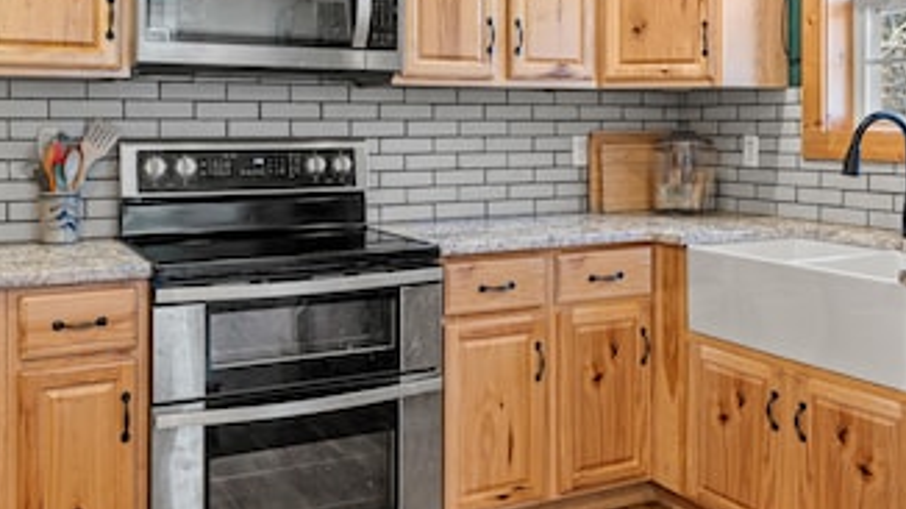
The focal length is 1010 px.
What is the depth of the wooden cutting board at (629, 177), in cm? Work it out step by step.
Endpoints: (624, 131), (624, 214)
Physical size ~ 32.3 cm
Size in the image = 214 - 131 = 83 px
Depth = focal length * physical size / size in the image = 1010 * 32.3 / 83 = 393.0 cm
